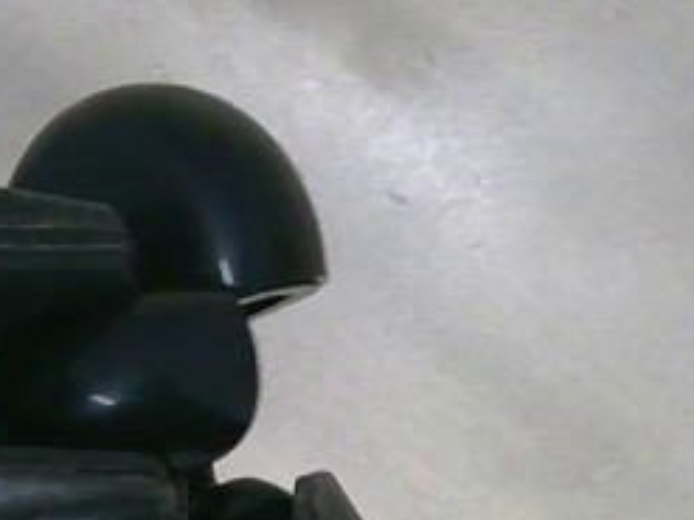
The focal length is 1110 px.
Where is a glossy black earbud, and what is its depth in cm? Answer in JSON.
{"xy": [212, 203], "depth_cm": 12.2}
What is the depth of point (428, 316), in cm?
22.4
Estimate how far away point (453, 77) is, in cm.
19.4
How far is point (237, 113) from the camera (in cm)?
12.9
